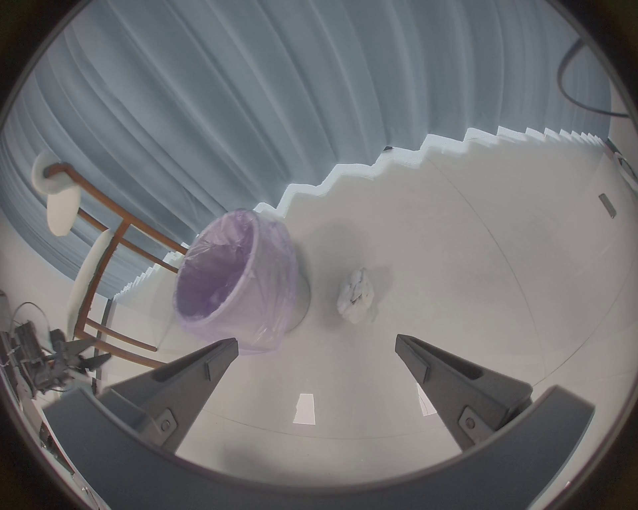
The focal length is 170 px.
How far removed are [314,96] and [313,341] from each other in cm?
67.2

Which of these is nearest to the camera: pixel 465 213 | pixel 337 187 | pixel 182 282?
pixel 182 282

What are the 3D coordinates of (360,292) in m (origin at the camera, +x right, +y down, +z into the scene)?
(0.075, 0.066, 0.297)

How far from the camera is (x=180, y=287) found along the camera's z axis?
0.28m

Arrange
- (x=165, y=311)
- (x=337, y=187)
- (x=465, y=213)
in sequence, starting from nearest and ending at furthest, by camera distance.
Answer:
1. (x=465, y=213)
2. (x=337, y=187)
3. (x=165, y=311)

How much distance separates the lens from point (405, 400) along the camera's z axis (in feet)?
0.76

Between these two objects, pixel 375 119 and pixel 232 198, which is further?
pixel 232 198

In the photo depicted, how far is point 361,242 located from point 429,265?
0.584 feet

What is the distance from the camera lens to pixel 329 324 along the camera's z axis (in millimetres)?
371

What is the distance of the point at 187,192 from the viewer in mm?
610

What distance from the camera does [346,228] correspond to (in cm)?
48.5

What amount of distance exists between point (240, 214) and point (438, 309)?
1.387 ft

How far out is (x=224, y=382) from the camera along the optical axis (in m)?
0.39

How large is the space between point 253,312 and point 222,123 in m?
0.52

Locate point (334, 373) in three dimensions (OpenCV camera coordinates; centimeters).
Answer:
(3.3, 24.4, 31.1)

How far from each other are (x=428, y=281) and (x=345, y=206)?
32.6cm

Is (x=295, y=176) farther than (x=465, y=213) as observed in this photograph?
Yes

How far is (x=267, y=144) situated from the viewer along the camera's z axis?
0.52 m

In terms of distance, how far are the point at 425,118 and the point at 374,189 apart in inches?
13.69

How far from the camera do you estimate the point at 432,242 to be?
363mm

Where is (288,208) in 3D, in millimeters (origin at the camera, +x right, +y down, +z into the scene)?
(-111, -180, 634)

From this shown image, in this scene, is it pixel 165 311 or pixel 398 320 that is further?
pixel 165 311

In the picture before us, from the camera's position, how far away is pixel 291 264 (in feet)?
0.98
